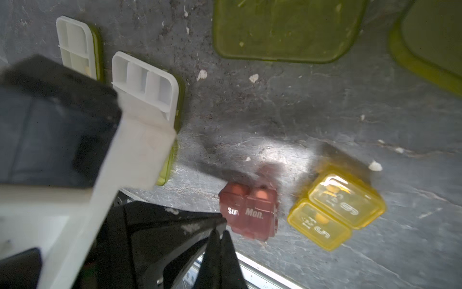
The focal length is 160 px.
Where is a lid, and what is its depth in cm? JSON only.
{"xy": [299, 30], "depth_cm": 11.6}
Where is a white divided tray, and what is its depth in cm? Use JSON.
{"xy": [138, 79], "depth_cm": 19.2}
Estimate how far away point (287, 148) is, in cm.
14.8
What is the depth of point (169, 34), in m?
0.163
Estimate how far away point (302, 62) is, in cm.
12.2
